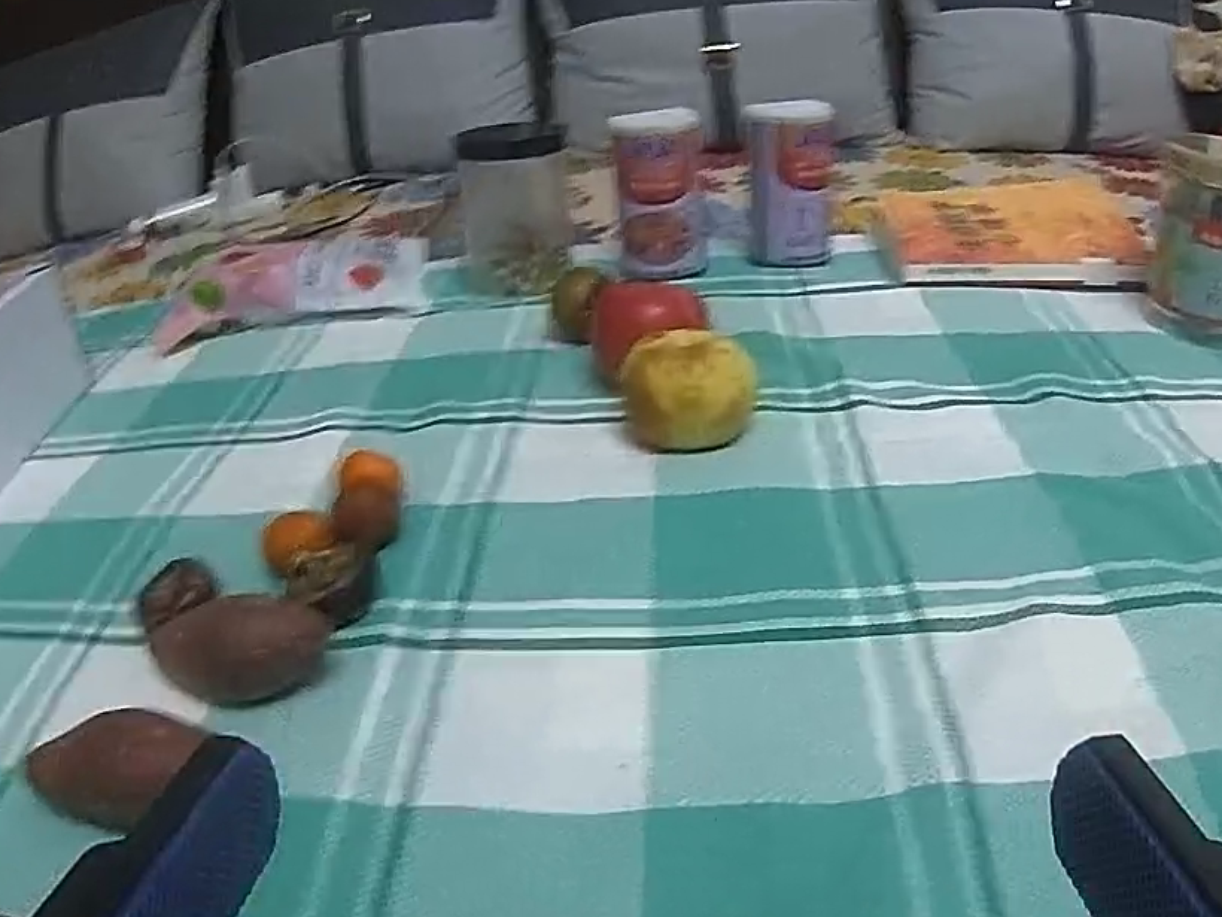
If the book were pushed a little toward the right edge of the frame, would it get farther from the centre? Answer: yes
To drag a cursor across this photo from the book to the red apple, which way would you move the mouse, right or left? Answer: left
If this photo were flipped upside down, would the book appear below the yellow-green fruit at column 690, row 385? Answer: yes
